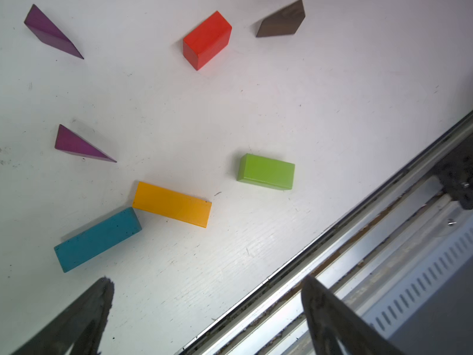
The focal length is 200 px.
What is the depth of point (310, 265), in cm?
25.6
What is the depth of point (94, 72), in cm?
25.9
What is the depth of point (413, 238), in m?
0.271
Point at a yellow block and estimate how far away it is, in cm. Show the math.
Location: (171, 204)
Edges: (135, 194), (209, 215)
Size in the image = sqrt((209 - 135)^2 + (215 - 194)^2) = 77 px
Physical size: about 9.0 cm
Distance from the camera = focal length * physical size / size in the image = 200 * 9.0 / 77 = 23.4 cm
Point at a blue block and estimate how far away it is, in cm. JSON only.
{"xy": [97, 239], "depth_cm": 22.4}
